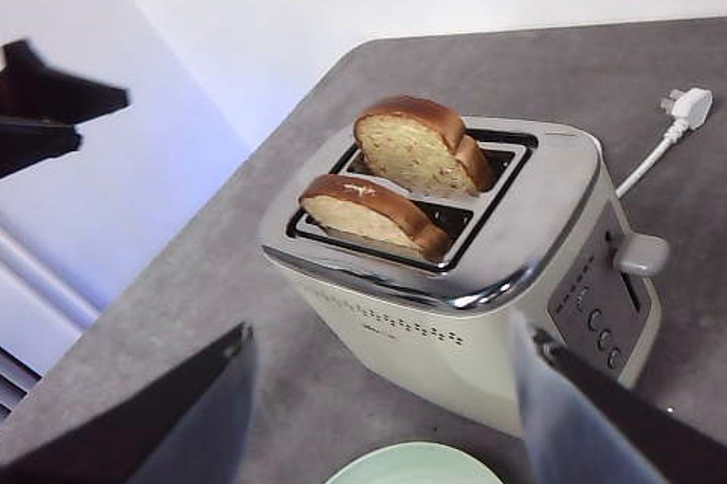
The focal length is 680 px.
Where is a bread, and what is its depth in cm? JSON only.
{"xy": [357, 206], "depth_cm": 41.3}
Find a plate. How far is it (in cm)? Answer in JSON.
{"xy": [425, 481], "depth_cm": 50.5}
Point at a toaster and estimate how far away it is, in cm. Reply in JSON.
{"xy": [546, 248], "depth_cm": 37.4}
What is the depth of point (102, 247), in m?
1.56
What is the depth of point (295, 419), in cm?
62.2
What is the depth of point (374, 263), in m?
0.42
